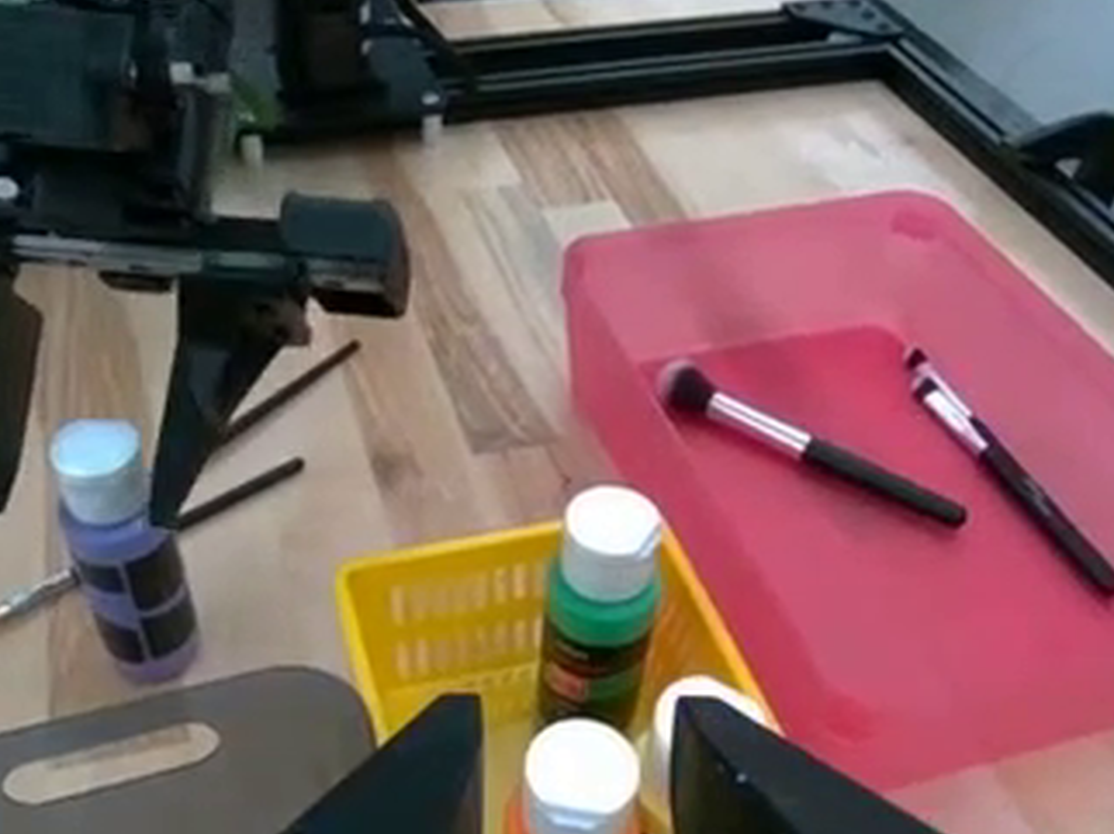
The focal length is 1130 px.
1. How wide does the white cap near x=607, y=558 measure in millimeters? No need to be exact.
The white cap near x=607, y=558 is approximately 25 mm in width.
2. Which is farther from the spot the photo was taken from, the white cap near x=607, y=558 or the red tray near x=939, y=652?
Checking the white cap near x=607, y=558 against the red tray near x=939, y=652, the farther from the camera turns out to be the red tray.
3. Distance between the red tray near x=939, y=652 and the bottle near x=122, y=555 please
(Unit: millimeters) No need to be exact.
The Euclidean distance from the red tray near x=939, y=652 to the bottle near x=122, y=555 measures 294 mm.
